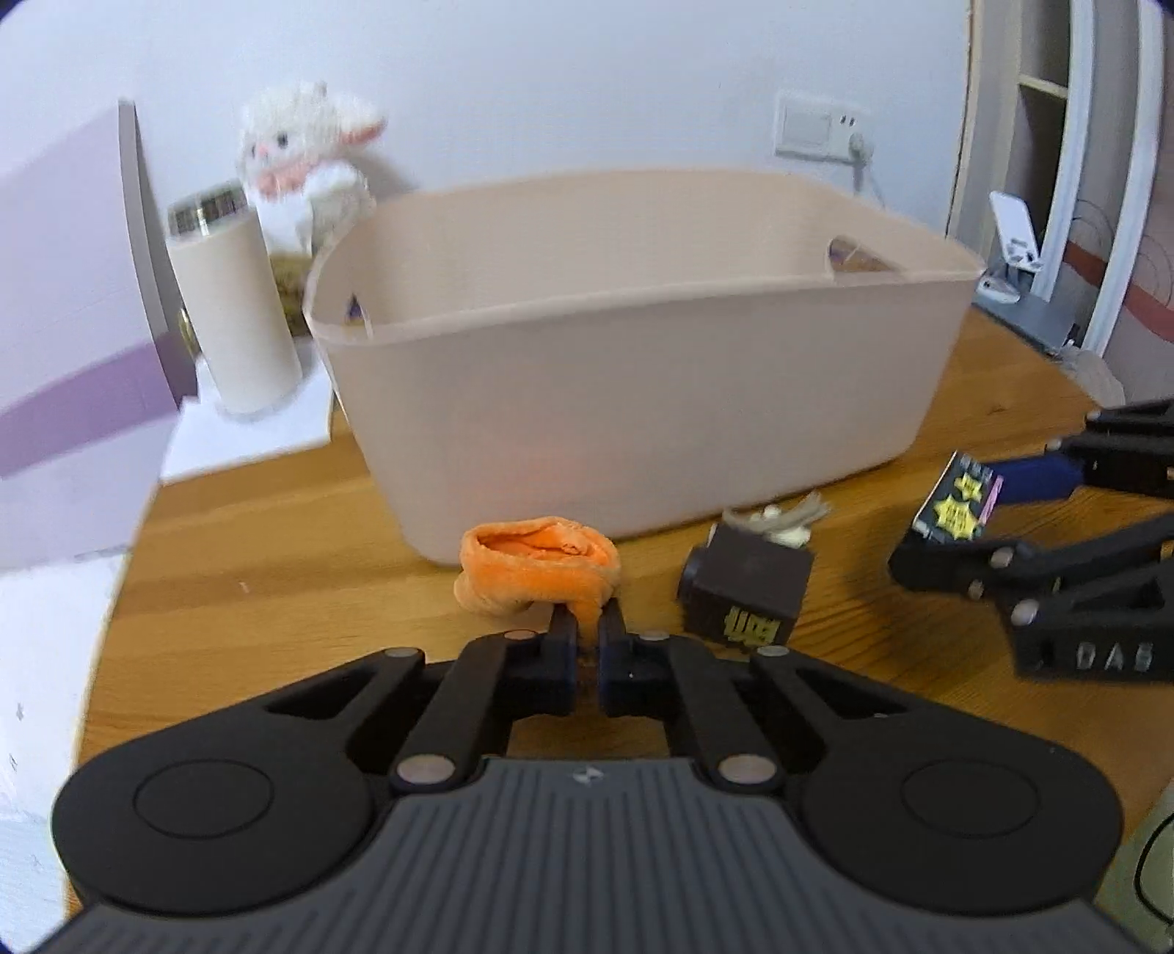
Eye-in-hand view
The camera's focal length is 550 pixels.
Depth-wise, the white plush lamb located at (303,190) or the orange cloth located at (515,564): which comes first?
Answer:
The orange cloth.
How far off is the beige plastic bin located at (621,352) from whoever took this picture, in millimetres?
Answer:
162 millimetres.
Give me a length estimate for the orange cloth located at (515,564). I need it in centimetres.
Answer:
4.5 centimetres.
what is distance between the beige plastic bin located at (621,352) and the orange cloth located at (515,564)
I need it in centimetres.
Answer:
7.0 centimetres.
